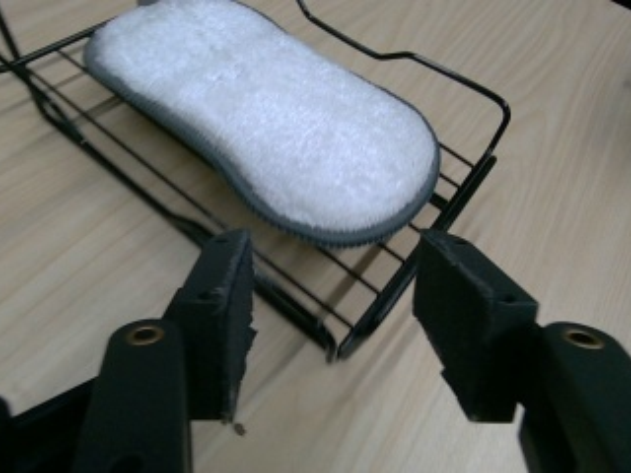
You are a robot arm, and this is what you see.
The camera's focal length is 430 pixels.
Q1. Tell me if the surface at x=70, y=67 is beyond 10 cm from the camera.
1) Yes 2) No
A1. 1

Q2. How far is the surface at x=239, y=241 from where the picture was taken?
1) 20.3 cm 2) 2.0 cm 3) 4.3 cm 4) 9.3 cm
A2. 4

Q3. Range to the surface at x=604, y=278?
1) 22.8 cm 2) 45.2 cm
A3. 1

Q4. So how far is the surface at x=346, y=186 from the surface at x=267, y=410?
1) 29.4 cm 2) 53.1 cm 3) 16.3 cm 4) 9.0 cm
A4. 4

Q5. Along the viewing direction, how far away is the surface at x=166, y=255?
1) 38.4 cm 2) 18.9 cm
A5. 2

